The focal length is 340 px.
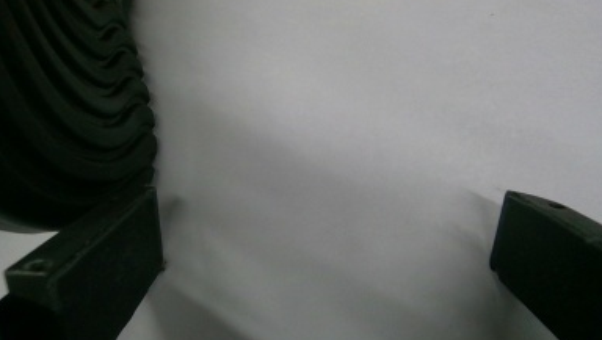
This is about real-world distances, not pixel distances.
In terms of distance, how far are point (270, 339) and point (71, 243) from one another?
0.059 m

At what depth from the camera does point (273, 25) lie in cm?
14.5

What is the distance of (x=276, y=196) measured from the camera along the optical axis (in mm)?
111

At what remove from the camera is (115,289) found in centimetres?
6.4

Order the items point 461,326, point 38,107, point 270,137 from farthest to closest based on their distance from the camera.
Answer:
point 270,137
point 461,326
point 38,107

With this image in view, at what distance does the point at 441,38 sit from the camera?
0.144 m

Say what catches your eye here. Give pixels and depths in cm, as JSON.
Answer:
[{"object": "ribbed sole", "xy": [55, 104], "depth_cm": 7.0}]

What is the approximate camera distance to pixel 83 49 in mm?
90

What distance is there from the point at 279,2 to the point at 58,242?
13.3 cm

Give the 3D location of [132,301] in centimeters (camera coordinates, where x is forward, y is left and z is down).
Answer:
(7.1, 3.6, 2.8)

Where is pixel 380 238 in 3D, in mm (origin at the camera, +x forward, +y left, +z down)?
(107, -25, 22)

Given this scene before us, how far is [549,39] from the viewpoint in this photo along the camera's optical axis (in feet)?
0.474

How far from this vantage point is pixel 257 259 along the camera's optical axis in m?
0.102

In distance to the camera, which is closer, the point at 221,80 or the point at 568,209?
the point at 568,209

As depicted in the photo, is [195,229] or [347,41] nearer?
[195,229]

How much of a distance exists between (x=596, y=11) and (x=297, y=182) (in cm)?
15.3

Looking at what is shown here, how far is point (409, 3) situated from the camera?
153 millimetres

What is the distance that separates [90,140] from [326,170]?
0.070m
